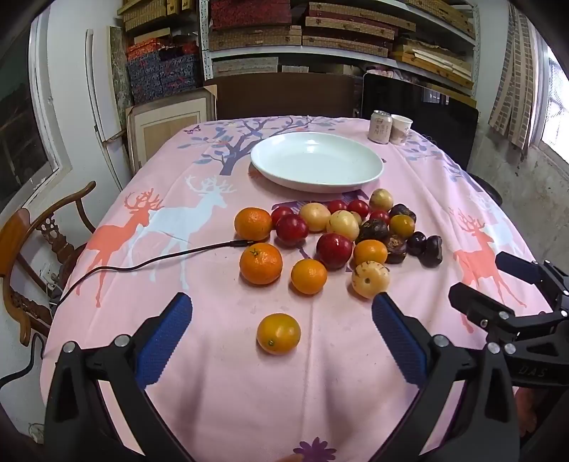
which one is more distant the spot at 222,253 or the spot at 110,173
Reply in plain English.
The farther one is the spot at 110,173.
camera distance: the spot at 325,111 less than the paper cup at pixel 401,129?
No
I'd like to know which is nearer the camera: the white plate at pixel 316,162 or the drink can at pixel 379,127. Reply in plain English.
It's the white plate.
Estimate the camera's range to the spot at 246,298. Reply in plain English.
I'd say 222 mm.
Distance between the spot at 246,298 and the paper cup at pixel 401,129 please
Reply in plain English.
About 612 mm apart.
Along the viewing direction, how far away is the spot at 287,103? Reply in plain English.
Depth: 1116 mm.
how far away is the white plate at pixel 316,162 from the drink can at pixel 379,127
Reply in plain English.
Around 270 mm.
